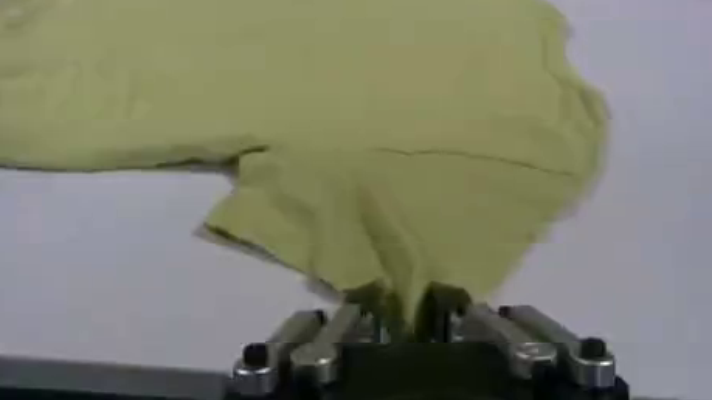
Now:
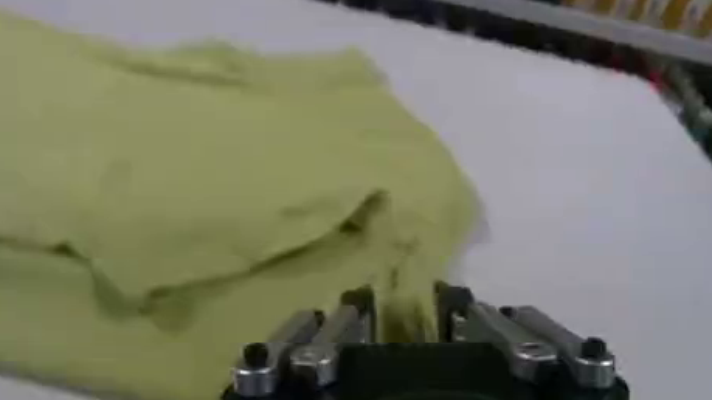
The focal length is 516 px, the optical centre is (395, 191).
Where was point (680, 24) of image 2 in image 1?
out of view
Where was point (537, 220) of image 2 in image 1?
[620, 102]
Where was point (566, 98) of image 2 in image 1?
out of view
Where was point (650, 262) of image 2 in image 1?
out of view
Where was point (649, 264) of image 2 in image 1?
out of view
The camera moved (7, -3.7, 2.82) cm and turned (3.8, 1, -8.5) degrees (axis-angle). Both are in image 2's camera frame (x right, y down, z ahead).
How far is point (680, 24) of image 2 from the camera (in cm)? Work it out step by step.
In image 1: out of view, so can't triangulate
Estimated depth ≈ 108.1 cm
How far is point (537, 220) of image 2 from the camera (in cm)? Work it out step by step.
In image 1: (620, 102)
Lens distortion: small
Without the rotation = (620, 102) rotated by (-3.8, -1, 8.5) degrees = (616, 170)
Parallax in x = 616 - 537 = 79 px
Pixels from centre = 616 - 395 = 221 px
Depth = (focal length · move right - pixels from centre · move ahead) / parallax = (516 · 7 - 221 · 2.82) / 79 = (3612 - 623.22) / 79 = 2988.78 / 79 = 37.8 cm
